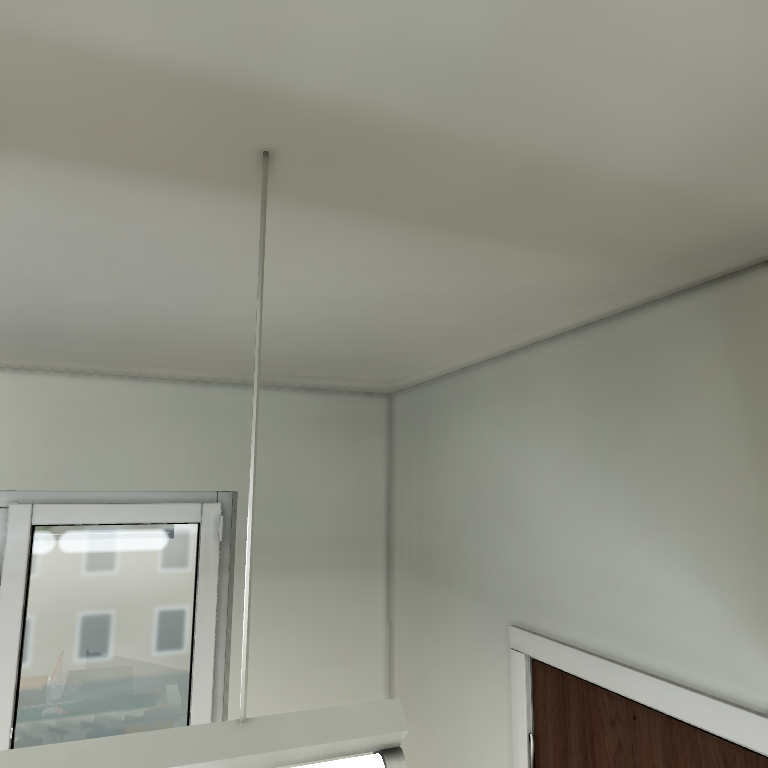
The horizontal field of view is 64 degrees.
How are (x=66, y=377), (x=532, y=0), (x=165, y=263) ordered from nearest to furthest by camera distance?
1. (x=532, y=0)
2. (x=165, y=263)
3. (x=66, y=377)

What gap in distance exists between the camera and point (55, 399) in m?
1.821

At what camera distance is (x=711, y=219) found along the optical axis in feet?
2.567

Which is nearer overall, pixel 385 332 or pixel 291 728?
pixel 291 728

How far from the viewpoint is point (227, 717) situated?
187.1 cm

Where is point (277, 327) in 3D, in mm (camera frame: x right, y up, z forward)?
(-228, 121, 1322)

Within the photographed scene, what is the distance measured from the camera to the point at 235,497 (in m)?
2.013

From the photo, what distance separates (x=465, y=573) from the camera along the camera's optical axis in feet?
5.452

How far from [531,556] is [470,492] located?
0.302 metres

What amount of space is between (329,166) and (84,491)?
160.1 centimetres

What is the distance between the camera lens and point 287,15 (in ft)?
1.472

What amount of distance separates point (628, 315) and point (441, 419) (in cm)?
77.6

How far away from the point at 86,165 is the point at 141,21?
250 mm

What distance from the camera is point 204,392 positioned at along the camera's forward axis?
1.987 meters

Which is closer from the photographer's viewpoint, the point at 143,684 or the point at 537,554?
the point at 537,554

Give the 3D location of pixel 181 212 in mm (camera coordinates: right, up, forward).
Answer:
(-253, 214, 771)

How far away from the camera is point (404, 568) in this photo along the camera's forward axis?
2.022m

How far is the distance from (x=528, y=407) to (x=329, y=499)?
0.893 metres

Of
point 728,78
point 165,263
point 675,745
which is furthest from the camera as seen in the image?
point 675,745

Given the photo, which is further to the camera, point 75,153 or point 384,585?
point 384,585

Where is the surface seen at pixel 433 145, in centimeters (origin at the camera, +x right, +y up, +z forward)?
(4.9, 23.8, 61.7)

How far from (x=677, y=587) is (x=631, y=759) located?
33.8 centimetres

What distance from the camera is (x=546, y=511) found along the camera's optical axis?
1.360 meters
